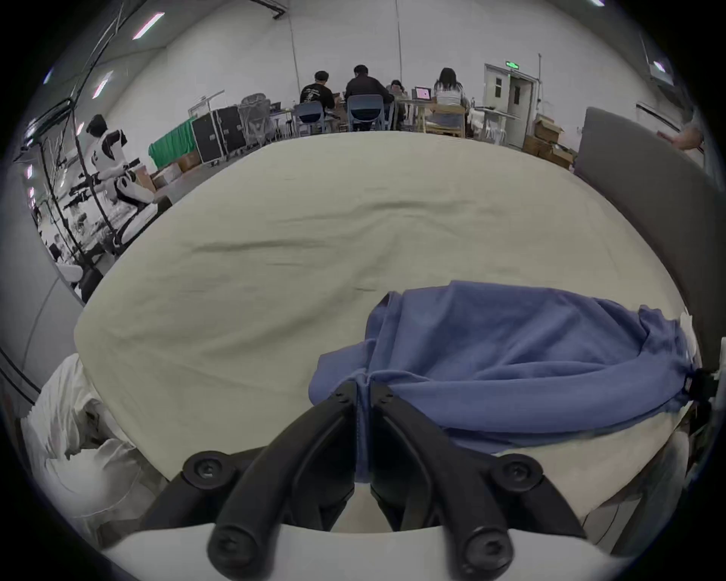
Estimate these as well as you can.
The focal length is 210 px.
the point at (267,314) vs the point at (437,374), which is further away
Answer: the point at (267,314)
Give me the range from the camera to the point at (245,243).
Answer: about 30.5 centimetres
The point at (519,424) — depth?
Answer: about 8.8 centimetres
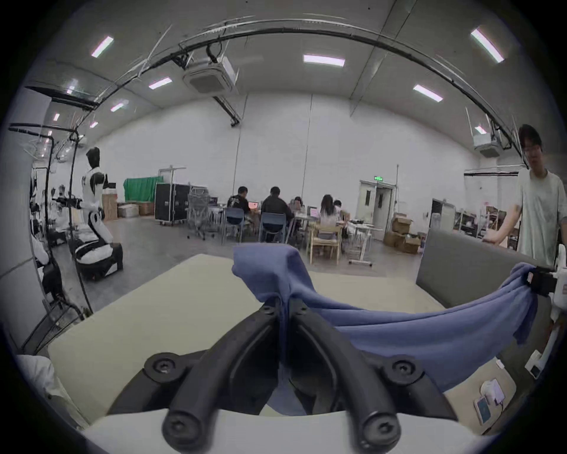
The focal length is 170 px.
the point at (413,276) vs the point at (378,114), which is further away
Answer: the point at (378,114)
Give me the range from the camera to the point at (265,179).
Answer: about 590.3 centimetres
The point at (397,273) — depth?
Answer: about 272.5 centimetres
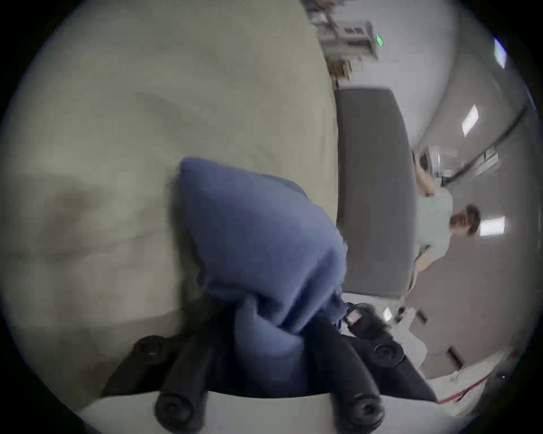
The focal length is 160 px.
Give me the range from the camera to the point at (339,157).
Answer: about 90.7 centimetres
The point at (338,225) — depth?
Answer: about 86.3 centimetres
